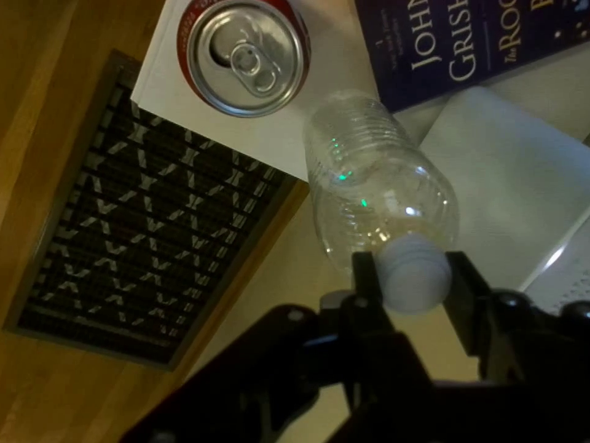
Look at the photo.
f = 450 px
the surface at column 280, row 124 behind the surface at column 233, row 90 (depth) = 14 cm
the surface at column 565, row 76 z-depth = 36 cm
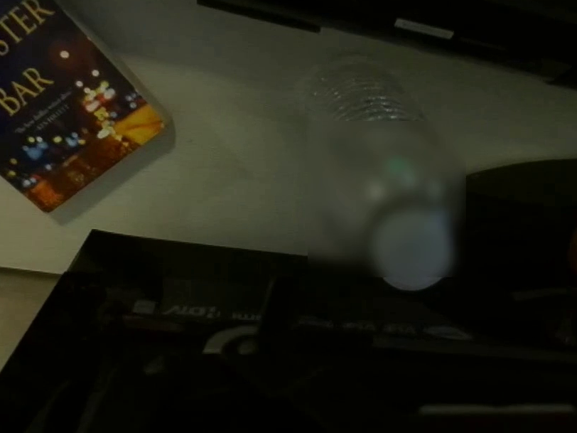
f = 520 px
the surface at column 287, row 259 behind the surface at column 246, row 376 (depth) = 26 cm
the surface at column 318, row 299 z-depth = 32 cm
